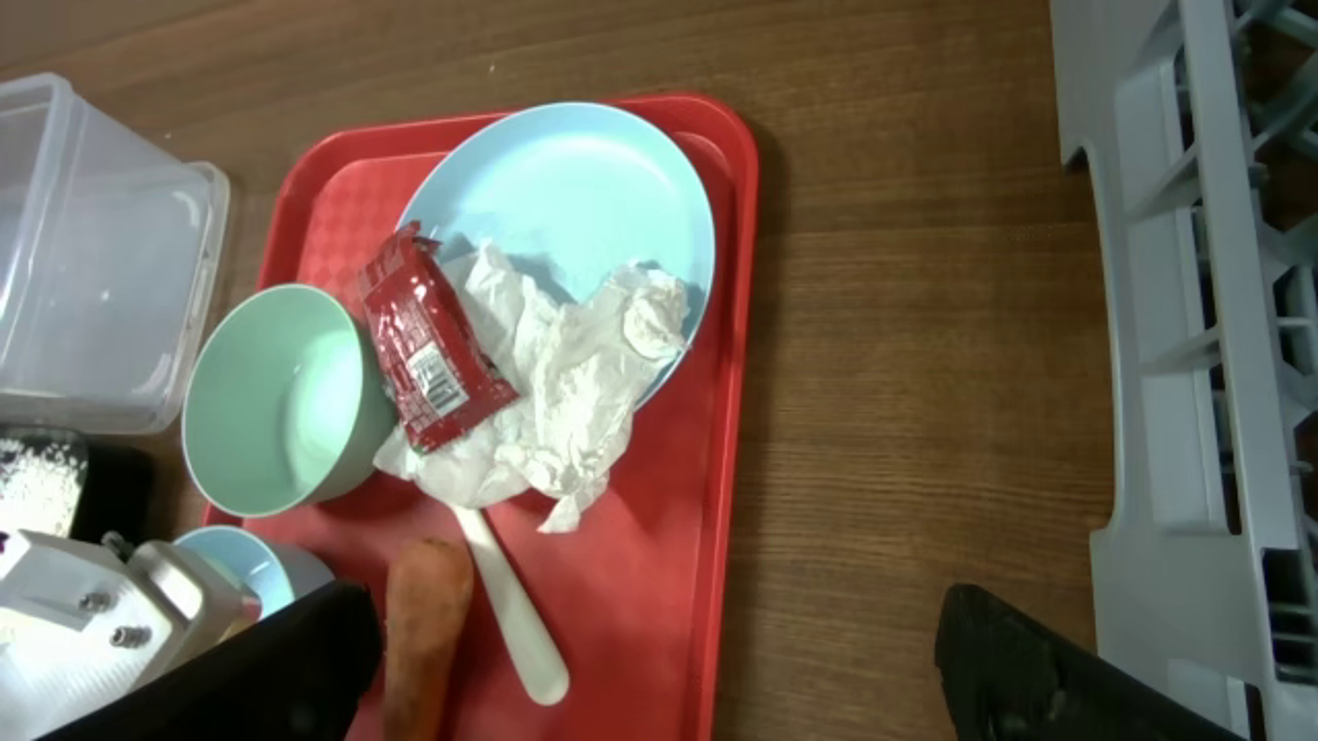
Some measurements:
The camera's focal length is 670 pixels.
How far does the pale blue plate near 569,184 lie from the point of view of this shot in mm? Number only.
Answer:
357
I need the width of the red wrapper. (Unit: mm) Number only.
Answer:
47
In this picture, how far from the camera is the red wrapper in mm? Number only.
Answer:
310
